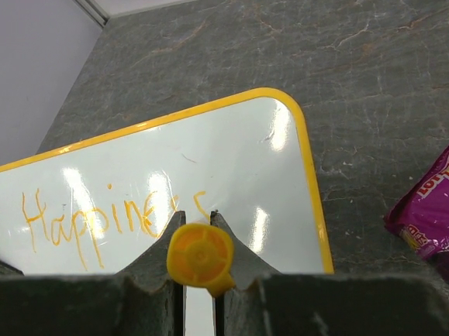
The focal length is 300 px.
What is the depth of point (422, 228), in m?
0.207
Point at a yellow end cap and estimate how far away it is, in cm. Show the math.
Position in the image: (200, 254)
Edge pixels: (200, 224), (200, 287)
Span in the image = 287 - 224 = 63 px
Real span: about 1.7 cm
Distance = focal length * real span / span in the image = 300 * 1.7 / 63 = 8.1 cm
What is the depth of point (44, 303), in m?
0.033
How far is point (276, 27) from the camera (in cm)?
44.1
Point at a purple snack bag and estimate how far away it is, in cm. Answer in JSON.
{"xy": [420, 217], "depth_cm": 20.6}
